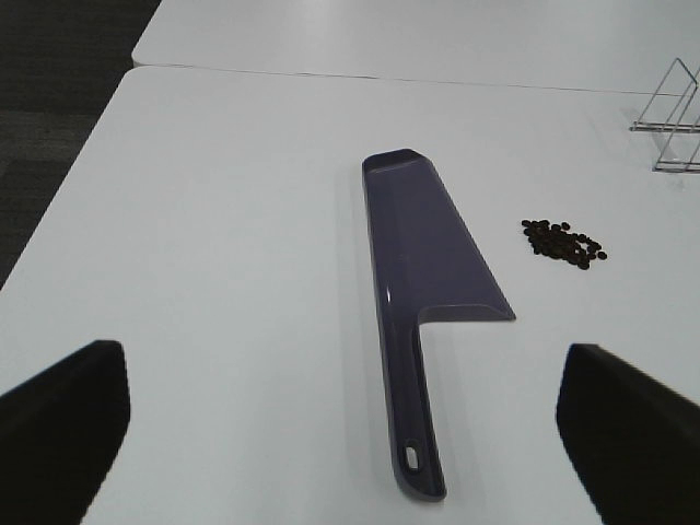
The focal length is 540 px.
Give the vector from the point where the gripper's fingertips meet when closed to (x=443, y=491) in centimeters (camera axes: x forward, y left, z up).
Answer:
(21.8, -6.0, -12.6)

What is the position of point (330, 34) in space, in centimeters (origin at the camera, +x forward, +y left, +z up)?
(71.6, 2.3, 27.0)

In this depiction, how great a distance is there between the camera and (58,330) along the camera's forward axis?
40.9 cm

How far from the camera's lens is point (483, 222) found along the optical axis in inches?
19.79

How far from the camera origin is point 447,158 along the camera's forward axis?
562 millimetres

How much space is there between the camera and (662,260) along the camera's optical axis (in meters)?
0.483

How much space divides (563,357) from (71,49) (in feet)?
7.127

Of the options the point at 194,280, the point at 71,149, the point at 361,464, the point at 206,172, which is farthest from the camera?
the point at 71,149

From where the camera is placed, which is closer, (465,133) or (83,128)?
(465,133)

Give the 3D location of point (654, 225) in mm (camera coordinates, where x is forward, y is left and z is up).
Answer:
(511, -287, 12)

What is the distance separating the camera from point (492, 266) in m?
0.469

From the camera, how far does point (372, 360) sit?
40.5cm

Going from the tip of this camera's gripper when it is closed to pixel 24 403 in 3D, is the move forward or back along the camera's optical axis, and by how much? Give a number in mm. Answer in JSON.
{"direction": "back", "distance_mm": 33}

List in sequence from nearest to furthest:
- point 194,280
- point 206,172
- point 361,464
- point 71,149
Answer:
1. point 361,464
2. point 194,280
3. point 206,172
4. point 71,149

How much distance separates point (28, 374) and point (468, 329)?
0.323m

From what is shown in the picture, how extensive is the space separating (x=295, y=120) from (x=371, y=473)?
0.377m

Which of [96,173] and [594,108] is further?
[594,108]

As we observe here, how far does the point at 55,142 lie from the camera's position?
168.9 cm

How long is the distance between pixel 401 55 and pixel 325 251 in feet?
1.117

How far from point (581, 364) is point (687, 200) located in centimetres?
51.4

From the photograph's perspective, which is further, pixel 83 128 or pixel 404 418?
pixel 83 128

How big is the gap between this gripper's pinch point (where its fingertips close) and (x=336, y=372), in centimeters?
28.4

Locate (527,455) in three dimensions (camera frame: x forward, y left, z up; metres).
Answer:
(0.363, -0.120, -0.144)

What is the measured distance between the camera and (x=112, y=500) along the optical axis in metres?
0.333

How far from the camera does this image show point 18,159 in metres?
1.632

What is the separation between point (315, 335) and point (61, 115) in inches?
67.21

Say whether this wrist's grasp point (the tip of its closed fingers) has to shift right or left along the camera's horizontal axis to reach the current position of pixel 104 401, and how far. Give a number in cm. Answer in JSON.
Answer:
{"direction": "left", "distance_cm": 4.8}
